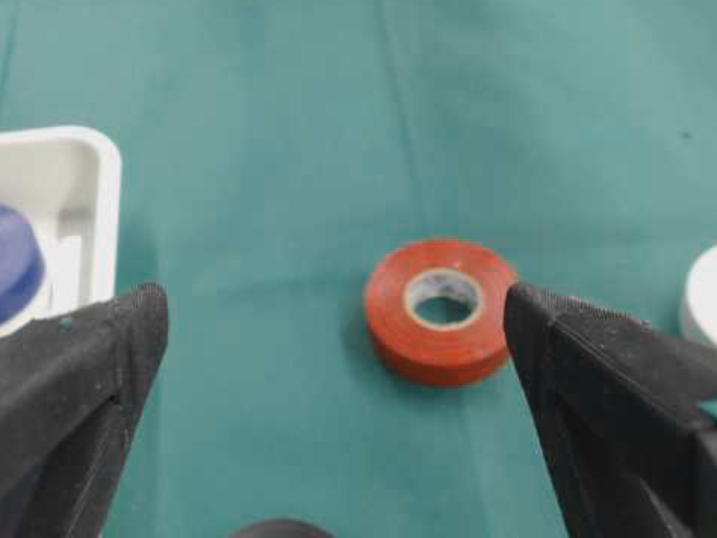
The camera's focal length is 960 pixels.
Does pixel [218, 306] lie beyond 30 centimetres of the camera? (yes/no)
Answer:
yes
How much farther than pixel [421, 519] is pixel [663, 14] from the camera (cm)? Answer in a sentence.
Answer:
How much farther pixel [663, 14] is than pixel [421, 519] from the camera: 20.8 centimetres.
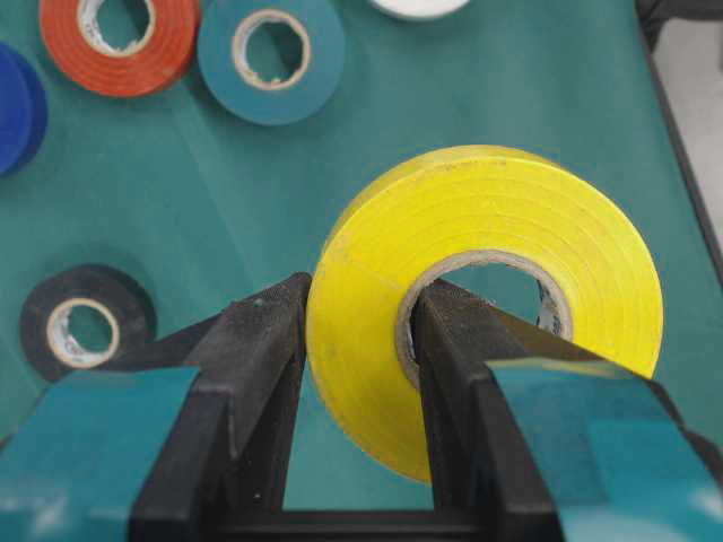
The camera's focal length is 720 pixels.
Does pixel [145, 210] lie beyond 30 centimetres of the camera? (yes/no)
Answer:
yes
How much farther than pixel [537, 167] is pixel [260, 73] from the camera (cm)? Answer in a sentence.
Answer:
How much farther pixel [260, 73] is than pixel [537, 167] from the camera: 23.8 centimetres.
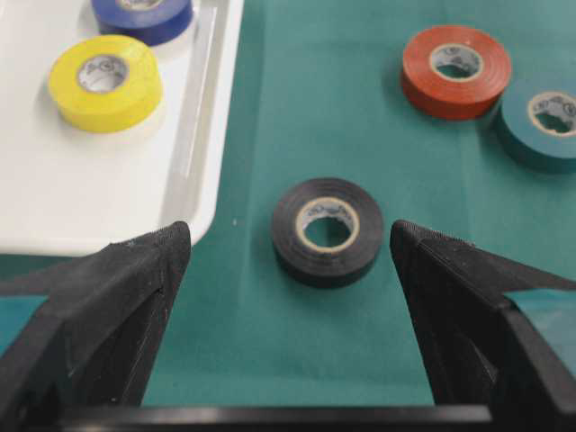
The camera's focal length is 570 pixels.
Does pixel [309, 44] lie beyond 90 centimetres of the camera? (yes/no)
Answer:
no
